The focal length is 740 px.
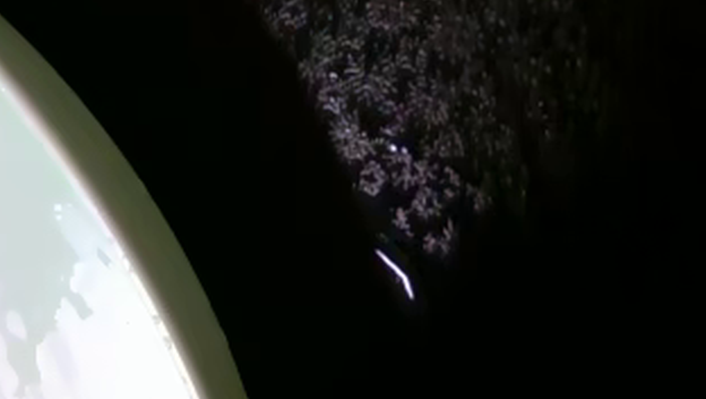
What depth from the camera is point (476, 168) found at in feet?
0.251

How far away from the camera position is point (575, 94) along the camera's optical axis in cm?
7.2

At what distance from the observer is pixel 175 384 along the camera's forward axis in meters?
0.088

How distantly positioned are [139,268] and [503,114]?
0.041 meters

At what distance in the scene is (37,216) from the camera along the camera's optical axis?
0.089m

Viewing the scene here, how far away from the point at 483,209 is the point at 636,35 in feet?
0.068

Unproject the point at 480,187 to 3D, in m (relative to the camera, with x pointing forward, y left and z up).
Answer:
(0.077, -0.013, 0.001)

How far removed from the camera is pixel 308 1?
0.254 feet

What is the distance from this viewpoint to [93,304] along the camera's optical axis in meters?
0.090

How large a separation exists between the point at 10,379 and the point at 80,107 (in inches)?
1.69

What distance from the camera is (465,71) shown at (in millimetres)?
75

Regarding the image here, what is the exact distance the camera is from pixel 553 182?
2.94 inches

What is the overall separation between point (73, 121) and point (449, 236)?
44mm

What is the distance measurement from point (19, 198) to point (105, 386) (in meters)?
0.027

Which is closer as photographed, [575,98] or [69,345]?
[575,98]

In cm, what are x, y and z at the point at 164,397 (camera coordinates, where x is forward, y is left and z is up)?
(8.9, 2.4, -2.5)

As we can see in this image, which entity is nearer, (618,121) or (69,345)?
(618,121)

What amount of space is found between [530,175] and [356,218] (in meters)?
0.019

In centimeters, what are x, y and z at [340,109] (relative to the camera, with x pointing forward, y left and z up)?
(7.9, 0.2, 0.9)

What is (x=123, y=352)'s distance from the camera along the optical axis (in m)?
0.090
